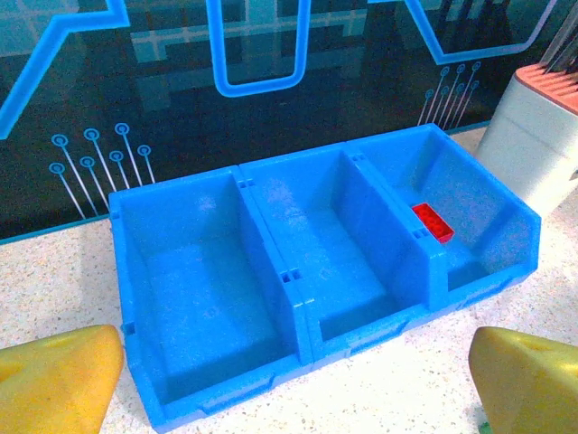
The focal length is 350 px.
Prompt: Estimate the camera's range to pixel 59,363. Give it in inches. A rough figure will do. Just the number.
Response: 3

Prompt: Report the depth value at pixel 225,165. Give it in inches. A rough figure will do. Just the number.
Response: 22

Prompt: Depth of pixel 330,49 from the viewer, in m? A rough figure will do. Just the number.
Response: 0.50

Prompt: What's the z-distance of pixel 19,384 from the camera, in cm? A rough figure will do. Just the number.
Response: 6

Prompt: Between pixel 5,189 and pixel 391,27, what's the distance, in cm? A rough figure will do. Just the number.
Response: 57

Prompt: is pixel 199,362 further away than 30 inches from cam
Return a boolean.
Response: false

